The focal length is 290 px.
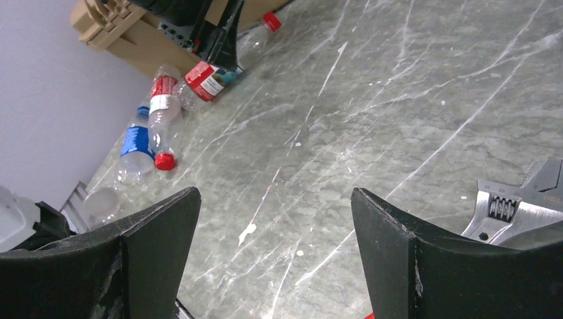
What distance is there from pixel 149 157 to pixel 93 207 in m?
0.129

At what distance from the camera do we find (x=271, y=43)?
1.737 feet

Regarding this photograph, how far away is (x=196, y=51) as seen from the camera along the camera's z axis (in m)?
0.409

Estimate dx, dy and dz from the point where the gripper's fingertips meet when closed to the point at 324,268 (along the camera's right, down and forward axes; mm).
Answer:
(45, 95, 147)

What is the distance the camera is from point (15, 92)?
0.572 m

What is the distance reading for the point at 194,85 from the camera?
0.501 meters

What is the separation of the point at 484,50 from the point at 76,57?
0.756 m

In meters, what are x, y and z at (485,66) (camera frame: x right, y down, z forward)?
(0.211, -0.097, 0.302)

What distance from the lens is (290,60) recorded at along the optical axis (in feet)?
1.569

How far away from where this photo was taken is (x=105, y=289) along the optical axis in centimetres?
7.3

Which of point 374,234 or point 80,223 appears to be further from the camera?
point 80,223

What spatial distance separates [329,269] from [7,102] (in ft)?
2.286

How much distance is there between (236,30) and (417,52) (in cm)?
24.7

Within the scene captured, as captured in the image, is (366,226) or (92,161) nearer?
(366,226)

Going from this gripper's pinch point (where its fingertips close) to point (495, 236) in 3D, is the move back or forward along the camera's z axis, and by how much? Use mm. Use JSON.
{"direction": "forward", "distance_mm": 77}

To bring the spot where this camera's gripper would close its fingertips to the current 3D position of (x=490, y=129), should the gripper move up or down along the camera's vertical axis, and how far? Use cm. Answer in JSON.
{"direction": "up", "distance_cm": 4.6}

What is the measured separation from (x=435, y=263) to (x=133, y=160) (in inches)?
21.63

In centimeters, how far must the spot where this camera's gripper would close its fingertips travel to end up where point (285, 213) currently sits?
20.8

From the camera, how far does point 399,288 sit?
0.285 feet

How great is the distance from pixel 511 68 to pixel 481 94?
0.121 feet

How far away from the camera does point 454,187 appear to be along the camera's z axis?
0.267 meters

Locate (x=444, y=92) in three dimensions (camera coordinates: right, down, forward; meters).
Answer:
(0.173, -0.072, 0.314)

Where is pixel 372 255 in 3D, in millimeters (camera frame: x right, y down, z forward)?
(34, 39, 114)

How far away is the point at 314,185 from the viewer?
0.348 meters

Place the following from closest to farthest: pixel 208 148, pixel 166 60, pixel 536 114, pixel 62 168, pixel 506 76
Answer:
1. pixel 536 114
2. pixel 506 76
3. pixel 208 148
4. pixel 166 60
5. pixel 62 168

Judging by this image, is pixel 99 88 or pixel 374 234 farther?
pixel 99 88

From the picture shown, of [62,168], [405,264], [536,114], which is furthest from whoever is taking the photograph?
[62,168]
